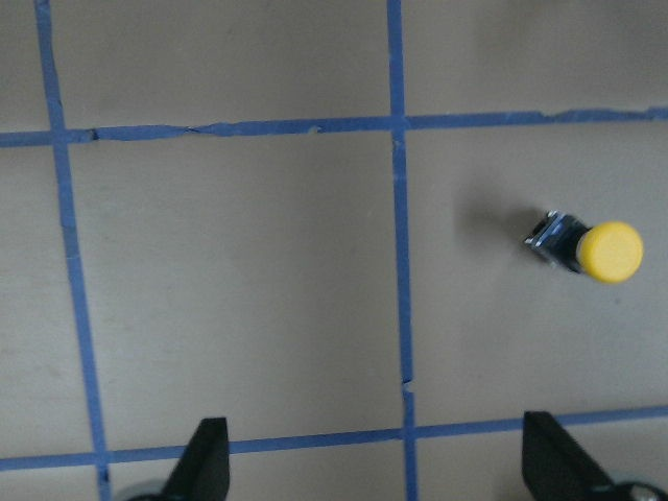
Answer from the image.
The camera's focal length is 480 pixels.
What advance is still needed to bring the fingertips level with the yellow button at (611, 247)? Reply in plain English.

Moving straight along its axis, the tool tip reaches the level of the yellow button at (611, 247) after 131 mm.

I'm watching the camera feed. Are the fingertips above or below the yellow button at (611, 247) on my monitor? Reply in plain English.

The fingertips appear below the yellow button at (611, 247) in the frame.

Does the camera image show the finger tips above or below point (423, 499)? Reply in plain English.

The finger tips appear above point (423, 499) in the camera image.

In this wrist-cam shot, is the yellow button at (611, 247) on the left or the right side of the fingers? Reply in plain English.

Relative to my fingers, the yellow button at (611, 247) is on my right.

